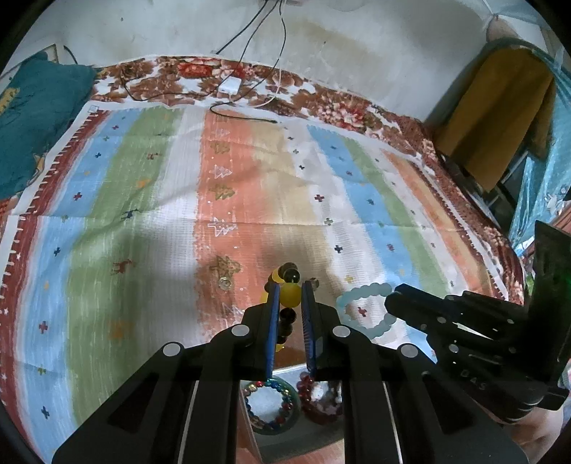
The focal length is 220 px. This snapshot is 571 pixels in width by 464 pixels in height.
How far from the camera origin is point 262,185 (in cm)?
40.5

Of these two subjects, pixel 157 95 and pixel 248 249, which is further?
pixel 157 95

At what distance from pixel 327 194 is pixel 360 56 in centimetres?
84.7

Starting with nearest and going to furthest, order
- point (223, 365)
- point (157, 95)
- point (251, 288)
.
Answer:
point (223, 365) < point (251, 288) < point (157, 95)

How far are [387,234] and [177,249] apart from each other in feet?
1.333

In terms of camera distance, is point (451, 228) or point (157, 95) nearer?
point (157, 95)

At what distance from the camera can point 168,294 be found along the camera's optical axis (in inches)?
9.21

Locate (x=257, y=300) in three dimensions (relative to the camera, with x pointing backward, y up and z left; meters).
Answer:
(-0.273, -0.087, 0.036)

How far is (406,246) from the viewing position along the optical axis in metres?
0.452

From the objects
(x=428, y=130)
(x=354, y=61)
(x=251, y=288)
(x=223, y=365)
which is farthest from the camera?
(x=428, y=130)

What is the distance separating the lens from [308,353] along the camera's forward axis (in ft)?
0.236

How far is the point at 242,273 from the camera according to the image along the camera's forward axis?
0.951 feet

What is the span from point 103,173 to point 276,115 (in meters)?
0.519

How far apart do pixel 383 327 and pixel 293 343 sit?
149 millimetres

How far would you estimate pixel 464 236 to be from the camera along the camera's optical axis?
63.3 centimetres

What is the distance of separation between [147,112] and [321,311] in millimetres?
630

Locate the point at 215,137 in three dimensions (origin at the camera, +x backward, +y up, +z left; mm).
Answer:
(-451, 212, 159)

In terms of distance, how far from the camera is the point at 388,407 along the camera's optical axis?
41 mm

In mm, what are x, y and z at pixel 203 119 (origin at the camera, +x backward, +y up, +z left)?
(-481, 283, 207)

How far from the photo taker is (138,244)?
25.6 cm

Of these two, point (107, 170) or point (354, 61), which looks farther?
point (354, 61)

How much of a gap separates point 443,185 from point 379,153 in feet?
1.410

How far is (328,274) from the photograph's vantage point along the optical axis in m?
0.337
